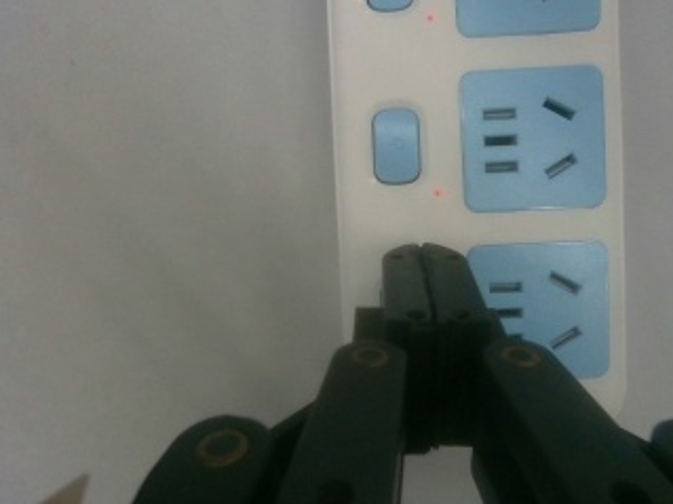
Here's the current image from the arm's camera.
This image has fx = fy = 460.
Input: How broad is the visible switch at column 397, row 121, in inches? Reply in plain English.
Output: The real-world width of the visible switch at column 397, row 121 is close to 0.4 in.
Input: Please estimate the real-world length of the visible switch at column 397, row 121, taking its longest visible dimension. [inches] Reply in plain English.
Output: At its longest, the visible switch at column 397, row 121 measures roughly 0.7 in.
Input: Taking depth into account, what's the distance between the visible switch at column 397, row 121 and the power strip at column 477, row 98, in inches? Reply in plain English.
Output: The distance of the visible switch at column 397, row 121 from the power strip at column 477, row 98 is about 0.8 in.
